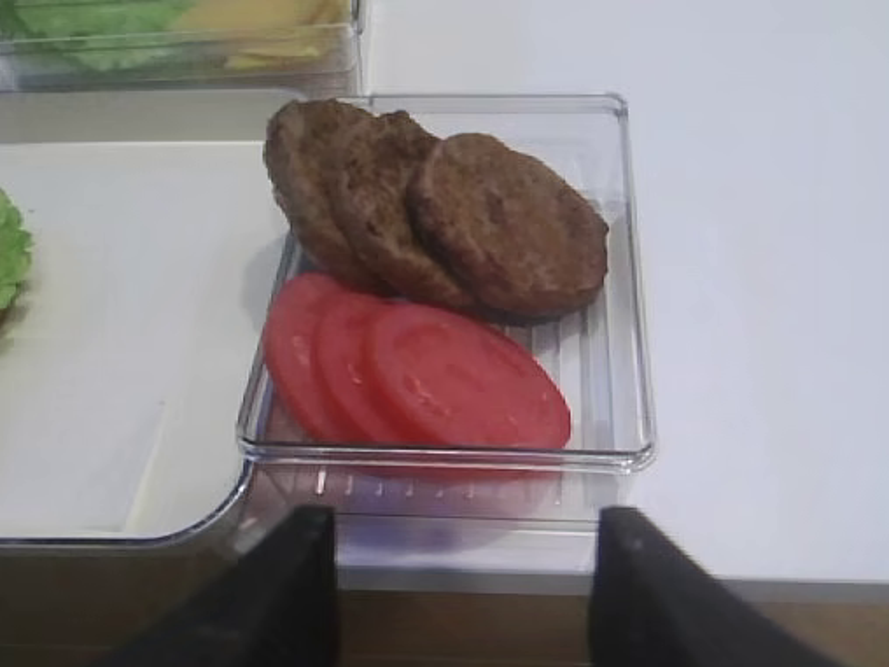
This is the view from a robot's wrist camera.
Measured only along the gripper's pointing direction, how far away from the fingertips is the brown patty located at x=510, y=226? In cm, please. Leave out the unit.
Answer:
24.7
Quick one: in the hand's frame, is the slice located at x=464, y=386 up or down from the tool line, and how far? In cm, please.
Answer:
down by 3.4
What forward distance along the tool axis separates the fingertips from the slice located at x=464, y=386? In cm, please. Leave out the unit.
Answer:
18.2
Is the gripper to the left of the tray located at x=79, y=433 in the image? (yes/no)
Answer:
No.
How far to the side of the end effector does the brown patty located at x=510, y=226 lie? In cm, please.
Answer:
right by 1.9
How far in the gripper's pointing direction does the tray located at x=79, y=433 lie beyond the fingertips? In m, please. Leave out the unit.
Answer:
0.206
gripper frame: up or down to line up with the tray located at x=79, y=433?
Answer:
down
